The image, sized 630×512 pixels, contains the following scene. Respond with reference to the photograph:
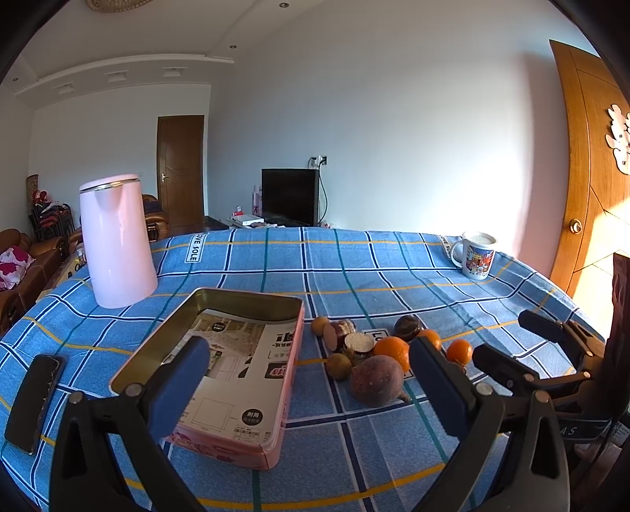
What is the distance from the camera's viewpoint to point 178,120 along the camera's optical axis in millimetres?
3187

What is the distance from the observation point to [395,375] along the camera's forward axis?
184 millimetres

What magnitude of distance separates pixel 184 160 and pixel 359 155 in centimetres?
350.7

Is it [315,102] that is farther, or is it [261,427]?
[315,102]

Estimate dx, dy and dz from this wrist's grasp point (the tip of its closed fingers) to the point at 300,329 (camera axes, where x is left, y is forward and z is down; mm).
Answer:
(8, 128, 31)

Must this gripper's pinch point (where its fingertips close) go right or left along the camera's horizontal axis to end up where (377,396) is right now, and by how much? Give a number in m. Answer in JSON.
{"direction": "right", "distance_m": 0.059}

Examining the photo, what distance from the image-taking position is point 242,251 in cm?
48.6

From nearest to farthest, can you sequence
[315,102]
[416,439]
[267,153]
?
[416,439]
[315,102]
[267,153]

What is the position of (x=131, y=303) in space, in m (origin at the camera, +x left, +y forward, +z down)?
(0.299, 0.326, 0.057)

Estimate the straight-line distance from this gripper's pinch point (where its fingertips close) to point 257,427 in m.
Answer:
0.116

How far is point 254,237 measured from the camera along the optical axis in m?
0.510

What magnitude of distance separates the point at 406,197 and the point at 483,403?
1467 millimetres

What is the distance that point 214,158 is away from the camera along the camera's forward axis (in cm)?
353.1

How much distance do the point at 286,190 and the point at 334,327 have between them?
1.823 metres

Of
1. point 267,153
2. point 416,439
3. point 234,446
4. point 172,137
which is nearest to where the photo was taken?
point 234,446

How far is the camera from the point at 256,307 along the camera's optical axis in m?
0.309

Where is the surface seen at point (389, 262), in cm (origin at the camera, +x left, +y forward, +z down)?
(-17.8, 51.1, -1.5)

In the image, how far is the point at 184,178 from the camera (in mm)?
3707

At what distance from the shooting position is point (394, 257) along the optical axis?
1.714 ft

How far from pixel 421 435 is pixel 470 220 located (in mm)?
1257

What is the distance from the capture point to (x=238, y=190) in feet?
9.853

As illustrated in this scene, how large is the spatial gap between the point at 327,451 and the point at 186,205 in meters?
4.580

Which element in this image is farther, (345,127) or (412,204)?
(345,127)

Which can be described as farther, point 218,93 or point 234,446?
point 218,93

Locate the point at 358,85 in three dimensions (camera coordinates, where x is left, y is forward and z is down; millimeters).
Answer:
(-355, 1301, -1289)

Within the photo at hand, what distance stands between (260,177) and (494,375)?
2.744 m

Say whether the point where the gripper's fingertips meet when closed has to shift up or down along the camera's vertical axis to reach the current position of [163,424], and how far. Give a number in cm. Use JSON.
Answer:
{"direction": "down", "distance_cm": 1.8}
